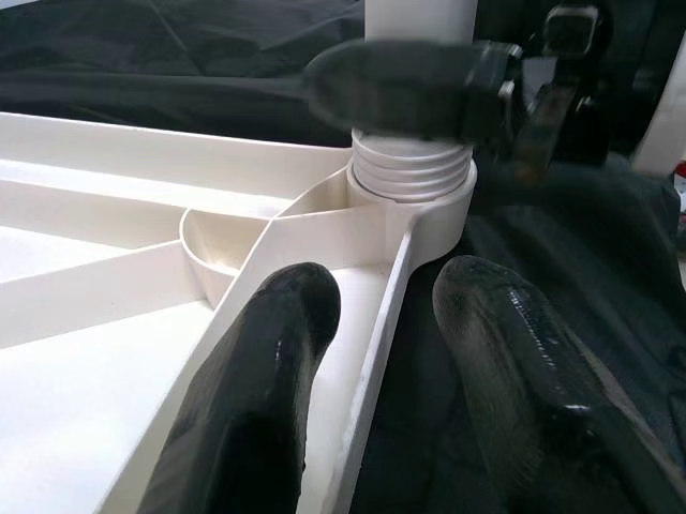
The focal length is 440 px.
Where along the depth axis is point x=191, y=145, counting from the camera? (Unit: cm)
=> 20.7
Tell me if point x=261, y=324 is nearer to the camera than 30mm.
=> no
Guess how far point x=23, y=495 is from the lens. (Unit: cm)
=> 12.0
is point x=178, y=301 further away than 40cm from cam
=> no
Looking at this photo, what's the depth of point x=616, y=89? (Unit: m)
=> 0.110
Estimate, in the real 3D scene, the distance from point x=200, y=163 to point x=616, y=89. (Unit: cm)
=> 17.4
